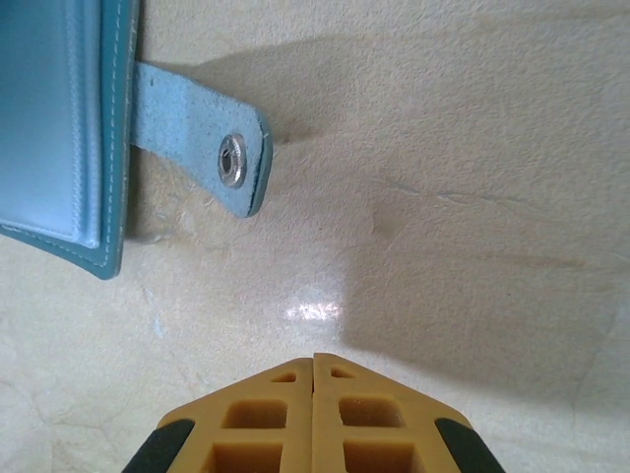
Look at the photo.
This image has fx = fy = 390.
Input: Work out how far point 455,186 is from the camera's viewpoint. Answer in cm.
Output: 8.0 centimetres
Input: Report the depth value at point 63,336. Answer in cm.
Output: 15.9 centimetres
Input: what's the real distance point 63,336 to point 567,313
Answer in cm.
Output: 17.7 centimetres
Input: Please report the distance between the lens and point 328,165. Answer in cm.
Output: 8.9 centimetres
